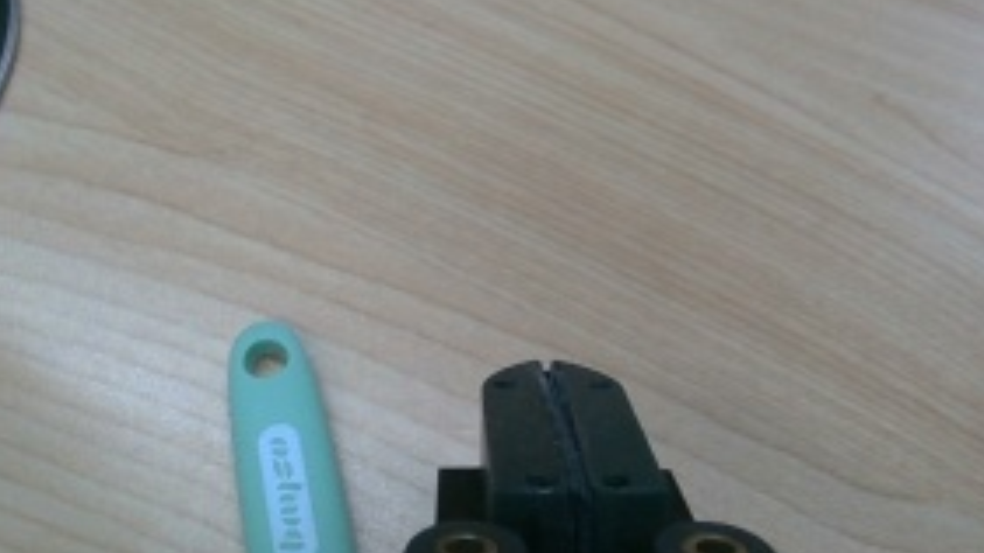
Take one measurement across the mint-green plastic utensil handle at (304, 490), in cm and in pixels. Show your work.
Actual span ≈ 1.7 cm
Endpoints: (239, 501), (340, 485)
Apparent span = √((340 - 239)² + (501 - 485)²) = 102 px
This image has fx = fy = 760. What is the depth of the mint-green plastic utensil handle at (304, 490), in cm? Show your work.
Depth = focal length · actual span / apparent span = 760 · 1.7 / 102 = 12.7 cm
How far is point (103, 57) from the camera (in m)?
0.174
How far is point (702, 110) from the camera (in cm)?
17.9
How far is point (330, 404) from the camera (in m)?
0.144
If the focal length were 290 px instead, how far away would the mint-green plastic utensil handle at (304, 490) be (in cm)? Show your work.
Depth = focal length · actual span / apparent span = 290 · 1.7 / 102 = 4.8 cm
